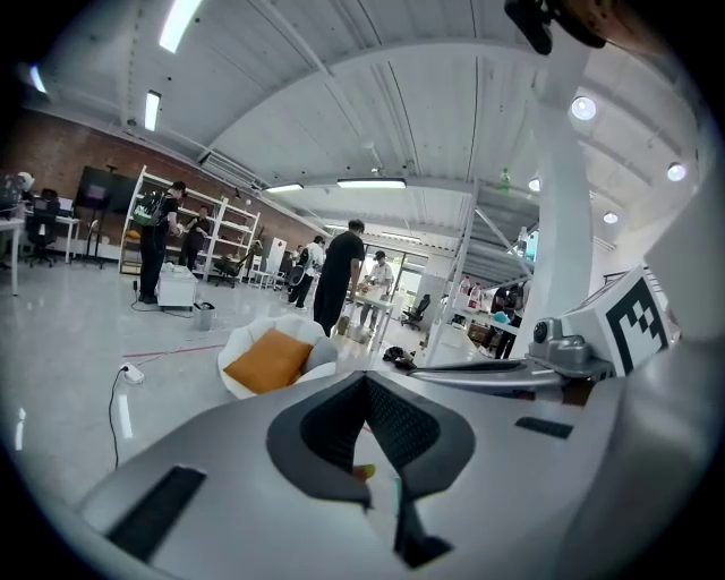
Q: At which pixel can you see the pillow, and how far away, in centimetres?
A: (269,358), 102 cm
